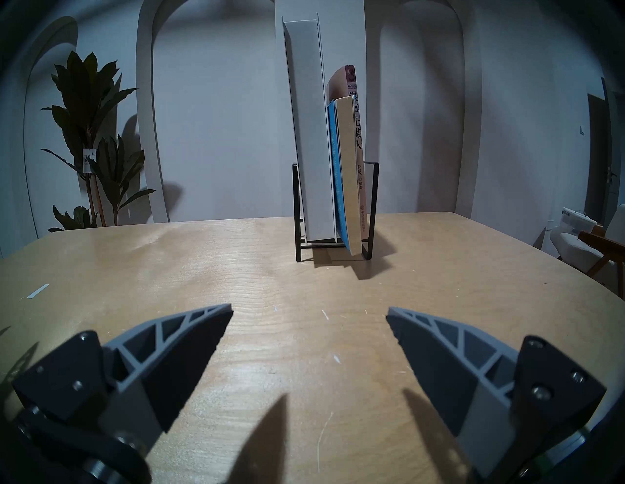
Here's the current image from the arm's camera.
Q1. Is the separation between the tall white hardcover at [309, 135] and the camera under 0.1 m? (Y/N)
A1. N

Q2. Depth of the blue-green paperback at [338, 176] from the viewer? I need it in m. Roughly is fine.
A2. approximately 0.26 m

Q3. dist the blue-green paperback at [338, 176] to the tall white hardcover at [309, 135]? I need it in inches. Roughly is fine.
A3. approximately 2 in

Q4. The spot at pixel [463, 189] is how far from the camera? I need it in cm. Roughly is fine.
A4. approximately 160 cm

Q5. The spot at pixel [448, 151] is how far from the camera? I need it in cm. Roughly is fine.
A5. approximately 158 cm

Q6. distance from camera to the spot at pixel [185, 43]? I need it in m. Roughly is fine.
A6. approximately 1.21 m

